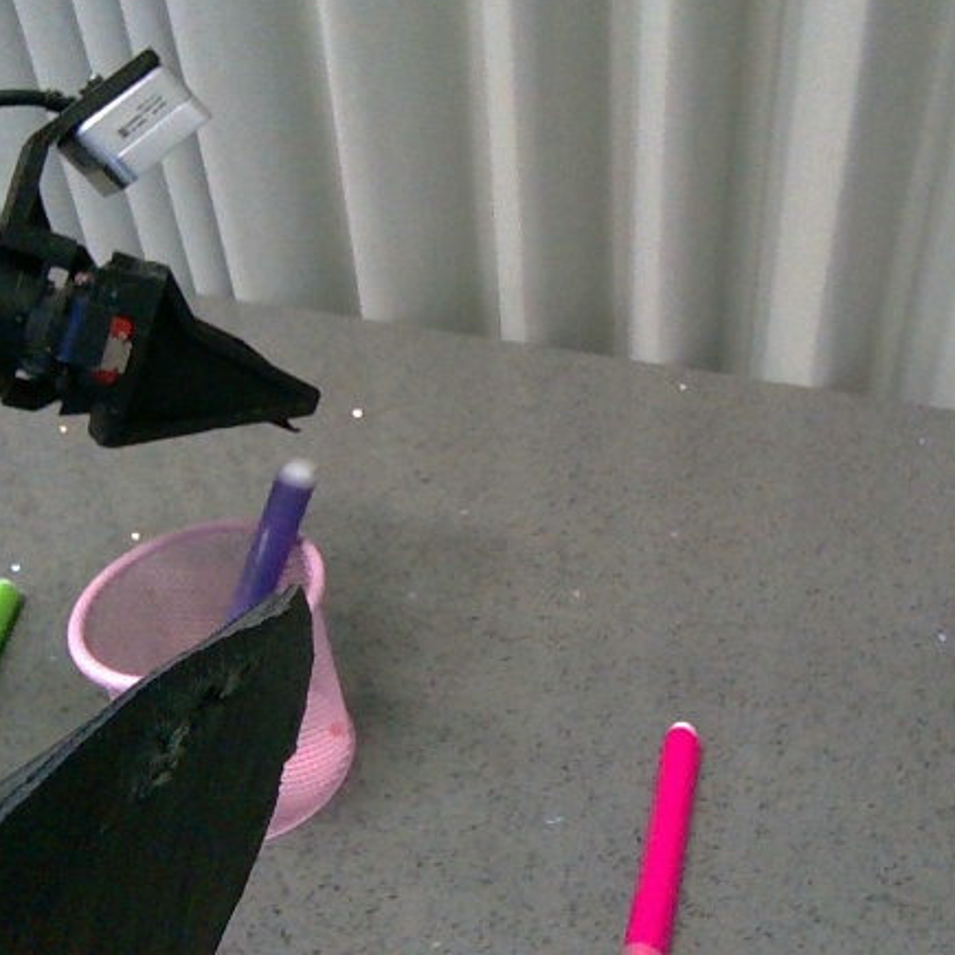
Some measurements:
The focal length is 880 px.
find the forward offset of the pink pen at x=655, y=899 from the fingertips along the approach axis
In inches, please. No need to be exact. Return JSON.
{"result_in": 5}
